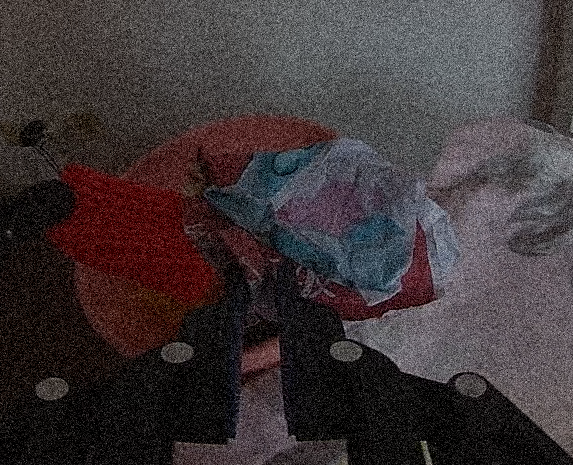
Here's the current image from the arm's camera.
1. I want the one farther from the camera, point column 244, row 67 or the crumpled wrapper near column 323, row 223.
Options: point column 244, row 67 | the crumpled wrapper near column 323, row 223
point column 244, row 67
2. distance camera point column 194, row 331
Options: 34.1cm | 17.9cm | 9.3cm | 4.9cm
9.3cm
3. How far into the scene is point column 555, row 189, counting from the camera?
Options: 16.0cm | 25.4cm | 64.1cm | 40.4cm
25.4cm
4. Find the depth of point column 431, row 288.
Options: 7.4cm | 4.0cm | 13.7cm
13.7cm
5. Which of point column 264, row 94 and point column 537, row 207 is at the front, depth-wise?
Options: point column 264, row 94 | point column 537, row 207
point column 537, row 207
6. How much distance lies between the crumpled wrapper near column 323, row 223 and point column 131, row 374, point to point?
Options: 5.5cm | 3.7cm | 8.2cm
8.2cm
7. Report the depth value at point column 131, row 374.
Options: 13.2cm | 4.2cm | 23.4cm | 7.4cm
7.4cm
